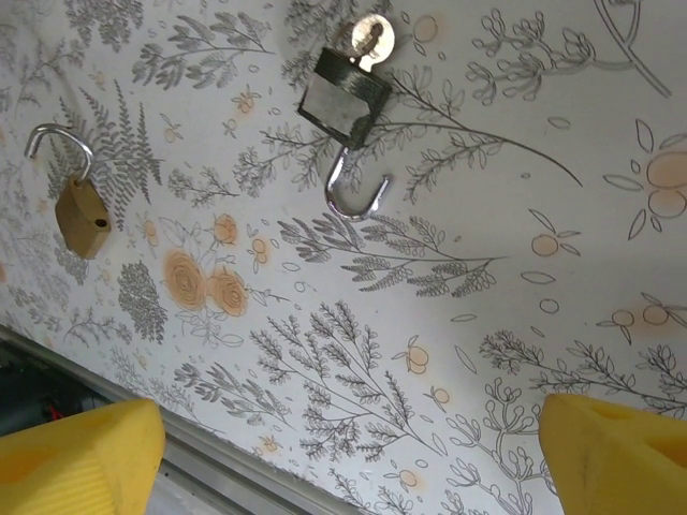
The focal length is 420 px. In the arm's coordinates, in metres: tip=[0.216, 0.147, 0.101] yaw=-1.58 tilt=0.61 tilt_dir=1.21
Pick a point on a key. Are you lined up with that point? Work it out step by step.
Key: pixel (374, 37)
Where the gripper would land if lowered straight down: (473, 298)
Gap right in the picture ≈ -0.042 m
Gap up in the picture ≈ 0.102 m
Picture right, in the arm's axes = (cos(yaw), sin(yaw)) = (cos(-1.58), sin(-1.58)) = (-0.009, -1.000)
Picture up, in the arm's axes = (-sin(yaw), cos(yaw)) = (1.000, -0.009)
Move = gap right × picture right + gap up × picture up = -0.042 × (-0.009, -1.000) + 0.102 × (1.000, -0.009) = (0.102, 0.041) m
Goal = tip + move = (0.216, 0.147) + (0.102, 0.041) = (0.318, 0.188) m
Distance to move = √(0.102² + 0.041²) = 0.110 m
Lined up (within 0.02 m)? 0.110 ≥ 0.02, so no
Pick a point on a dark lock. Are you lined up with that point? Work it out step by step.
Dark lock: pixel (344, 97)
Where the gripper would land if lowered straight down: (473, 298)
Gap right in the picture ≈ -0.050 m
Gap up in the picture ≈ 0.080 m
Picture right, in the arm's axes = (cos(yaw), sin(yaw)) = (cos(-1.58), sin(-1.58)) = (-0.009, -1.000)
Picture up, in the arm's axes = (-sin(yaw), cos(yaw)) = (1.000, -0.009)
Move = gap right × picture right + gap up × picture up = -0.050 × (-0.009, -1.000) + 0.080 × (1.000, -0.009) = (0.080, 0.049) m
Goal = tip + move = (0.216, 0.147) + (0.080, 0.049) = (0.296, 0.196) m
Distance to move = √(0.080² + 0.049²) = 0.094 m
Lined up (within 0.02 m)? 0.094 ≥ 0.02, so no
